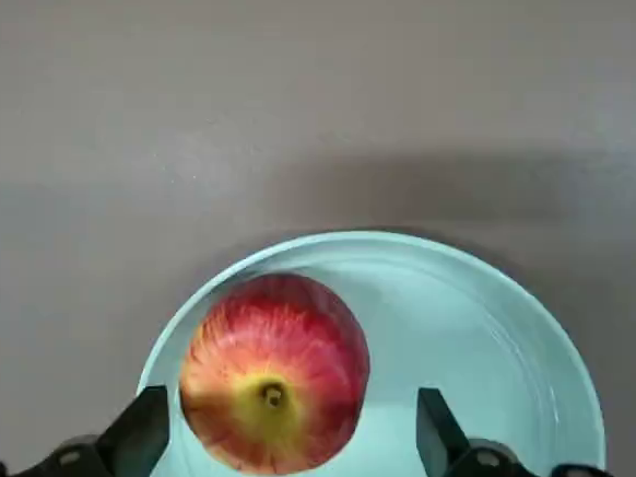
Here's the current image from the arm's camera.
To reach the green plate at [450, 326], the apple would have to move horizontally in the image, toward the right.
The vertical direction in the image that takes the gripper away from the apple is down.
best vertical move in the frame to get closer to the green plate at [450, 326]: up
